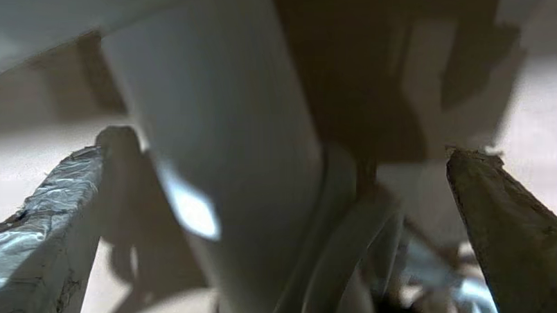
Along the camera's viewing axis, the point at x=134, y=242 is 14.0cm out.
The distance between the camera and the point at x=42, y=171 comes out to 13.6cm.
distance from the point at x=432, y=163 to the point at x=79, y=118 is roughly 10.9cm
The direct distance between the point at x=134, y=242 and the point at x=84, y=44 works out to 6.2cm.
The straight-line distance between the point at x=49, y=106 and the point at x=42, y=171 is 2.2cm.
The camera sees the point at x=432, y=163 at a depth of 14.1cm.
